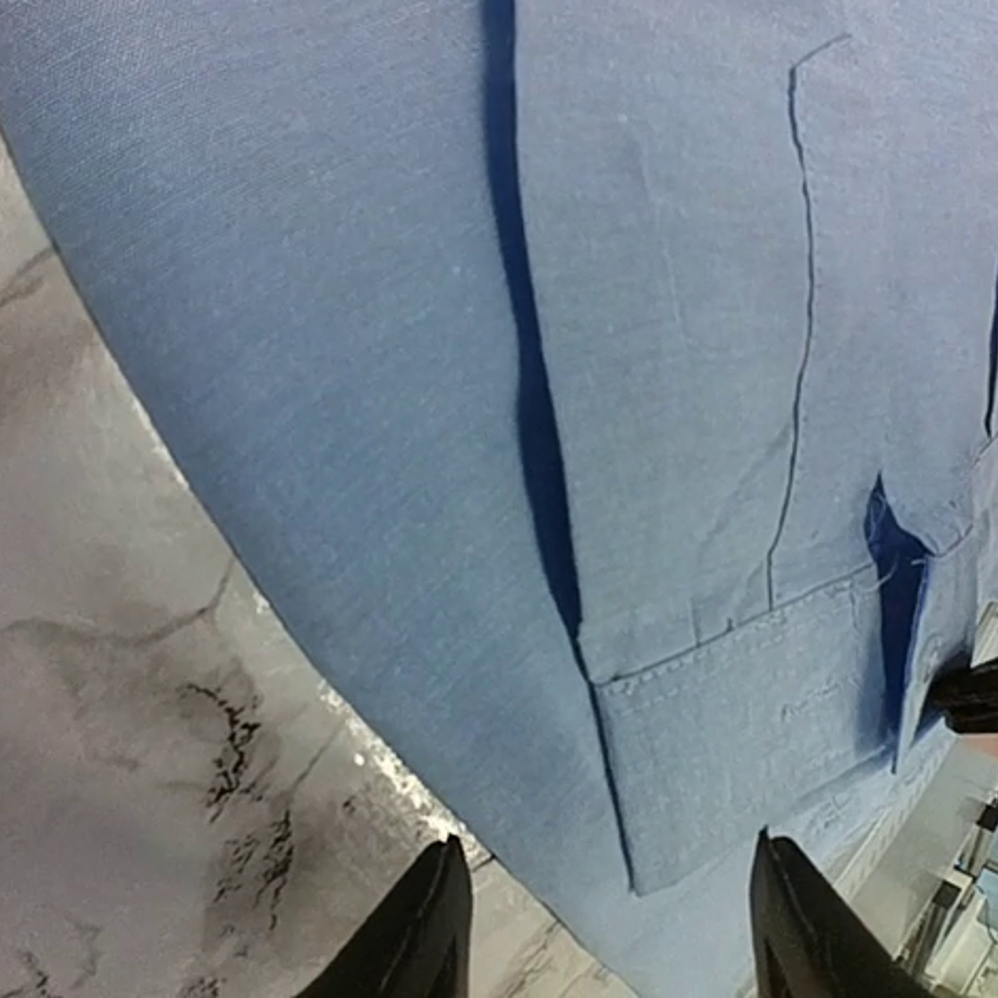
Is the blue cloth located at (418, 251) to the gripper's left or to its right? left
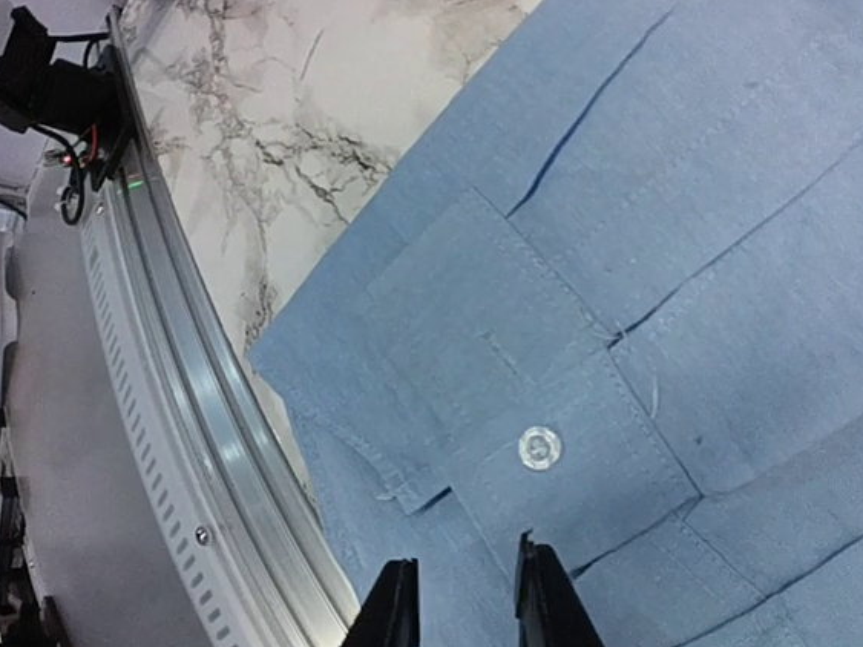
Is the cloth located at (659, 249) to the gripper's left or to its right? right
